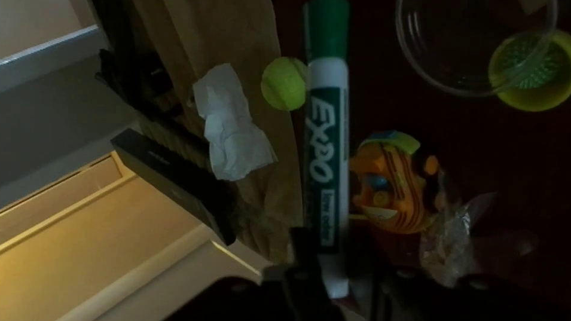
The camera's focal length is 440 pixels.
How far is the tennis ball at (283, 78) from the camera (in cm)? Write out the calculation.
Actual size ≈ 6.1 cm
Opposite edges: (281, 110), (286, 57)
Apparent size = √((286 - 281)² + (110 - 57)²) = 53 px
Distance = focal length · actual size / apparent size = 440 · 6.1 / 53 = 50.6 cm
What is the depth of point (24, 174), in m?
1.985
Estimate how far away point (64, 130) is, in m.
2.042
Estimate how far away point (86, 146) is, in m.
2.159
